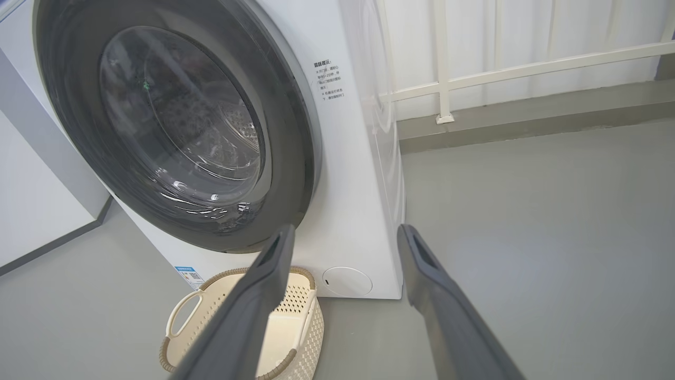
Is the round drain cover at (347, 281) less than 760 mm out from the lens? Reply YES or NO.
YES
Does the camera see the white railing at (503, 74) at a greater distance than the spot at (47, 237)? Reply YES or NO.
NO
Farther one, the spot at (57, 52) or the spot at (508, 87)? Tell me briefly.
I'd go with the spot at (508, 87).
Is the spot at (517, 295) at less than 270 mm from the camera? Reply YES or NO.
NO
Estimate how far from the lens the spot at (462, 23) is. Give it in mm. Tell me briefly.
Close to 918 mm.
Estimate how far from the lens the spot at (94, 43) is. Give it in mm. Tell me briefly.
Around 343 mm.
